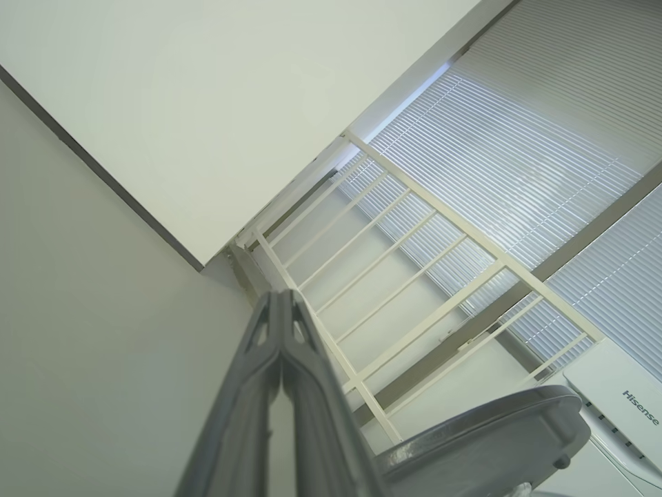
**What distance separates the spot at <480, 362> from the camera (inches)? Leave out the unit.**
49.3

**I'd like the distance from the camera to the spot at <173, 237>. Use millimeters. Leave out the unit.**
1461

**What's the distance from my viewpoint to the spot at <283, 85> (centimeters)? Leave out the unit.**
117.2

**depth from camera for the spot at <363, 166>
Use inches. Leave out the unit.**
65.3

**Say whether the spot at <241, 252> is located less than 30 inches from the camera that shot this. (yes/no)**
no

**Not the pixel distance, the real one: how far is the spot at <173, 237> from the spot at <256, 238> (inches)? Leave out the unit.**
17.7

